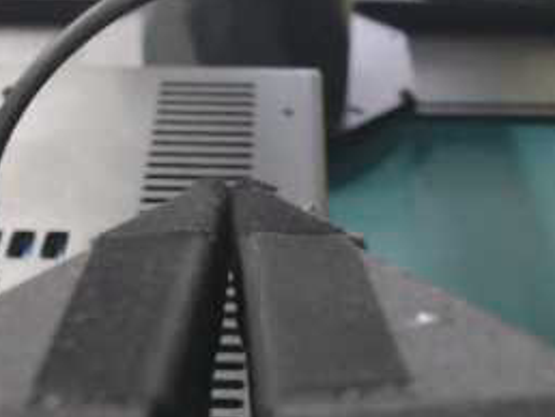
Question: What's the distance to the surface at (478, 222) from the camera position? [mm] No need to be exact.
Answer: Approximately 697 millimetres

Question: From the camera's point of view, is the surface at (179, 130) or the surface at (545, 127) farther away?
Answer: The surface at (545, 127)

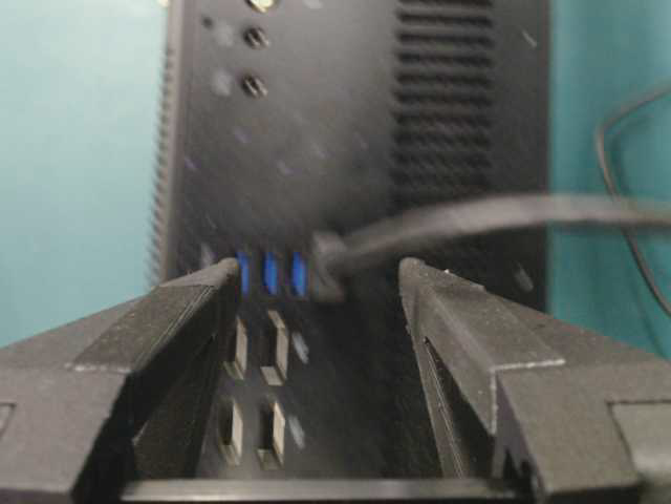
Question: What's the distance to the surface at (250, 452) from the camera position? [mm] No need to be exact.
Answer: Approximately 196 millimetres

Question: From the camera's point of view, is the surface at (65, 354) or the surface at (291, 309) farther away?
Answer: The surface at (291, 309)

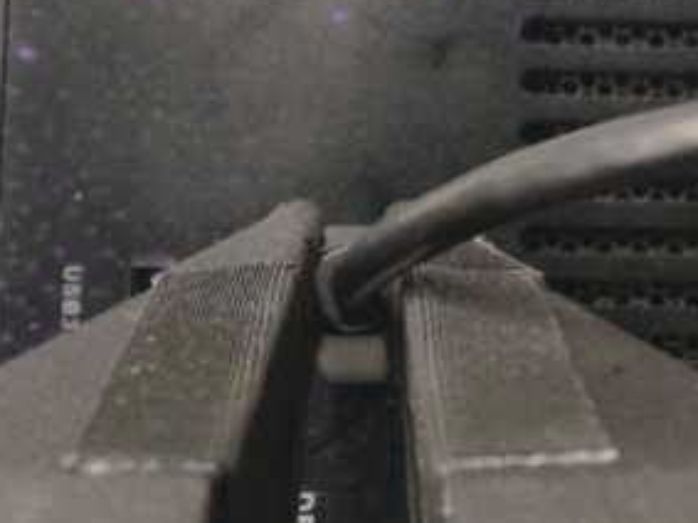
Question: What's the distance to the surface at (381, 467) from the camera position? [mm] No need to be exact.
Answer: Approximately 189 millimetres

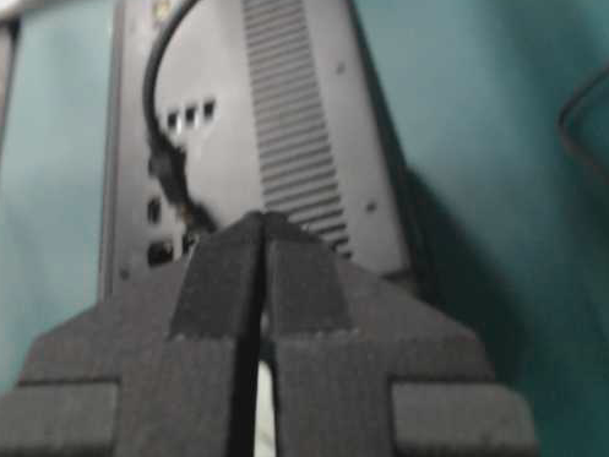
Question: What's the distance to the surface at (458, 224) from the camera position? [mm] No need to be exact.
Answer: Approximately 467 millimetres

